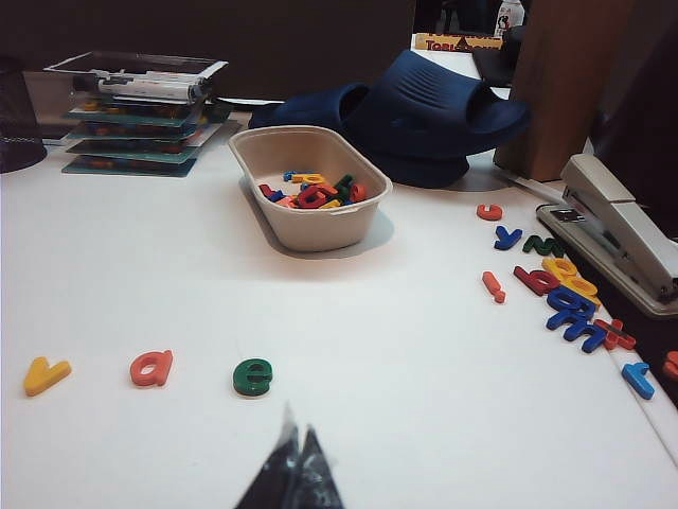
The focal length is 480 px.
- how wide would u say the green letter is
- approximately 2.3 centimetres
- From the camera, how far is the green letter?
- approximately 27.9 centimetres
